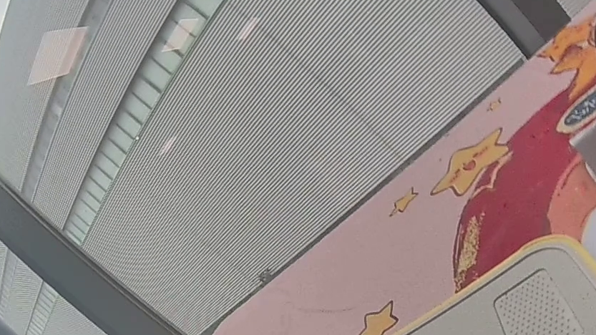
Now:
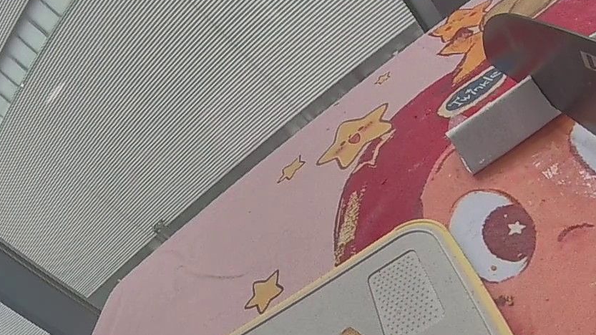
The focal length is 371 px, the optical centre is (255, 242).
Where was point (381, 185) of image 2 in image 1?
[502, 207]
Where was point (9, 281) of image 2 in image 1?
[119, 319]
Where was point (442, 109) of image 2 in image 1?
[561, 125]
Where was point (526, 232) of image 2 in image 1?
out of view
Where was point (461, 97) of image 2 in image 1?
[579, 111]
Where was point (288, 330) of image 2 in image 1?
out of view
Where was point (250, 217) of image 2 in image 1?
[361, 253]
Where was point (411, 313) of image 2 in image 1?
out of view
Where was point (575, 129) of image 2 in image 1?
out of view
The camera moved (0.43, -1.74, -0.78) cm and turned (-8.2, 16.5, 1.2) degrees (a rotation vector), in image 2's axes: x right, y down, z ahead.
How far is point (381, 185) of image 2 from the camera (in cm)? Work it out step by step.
In image 1: (502, 207)
Lens distortion: too large to triangulate
Depth by eye ~ 24.8 cm
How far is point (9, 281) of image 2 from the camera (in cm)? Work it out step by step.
In image 1: (119, 319)
Lens distortion: too large to triangulate
Depth by eye ~ 113.7 cm
